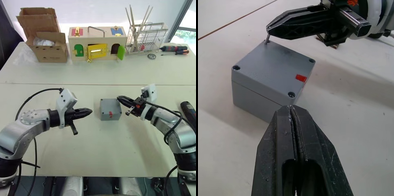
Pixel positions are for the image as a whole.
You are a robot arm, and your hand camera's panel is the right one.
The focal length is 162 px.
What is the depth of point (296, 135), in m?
0.069
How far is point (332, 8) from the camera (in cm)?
17.6
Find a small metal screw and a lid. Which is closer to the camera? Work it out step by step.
Small metal screw: pixel (266, 38), depth ≈ 19.9 cm
Lid: pixel (274, 71), depth ≈ 17.2 cm
Depths: 17.2 < 19.9
Closer: lid
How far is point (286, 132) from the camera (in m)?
0.068
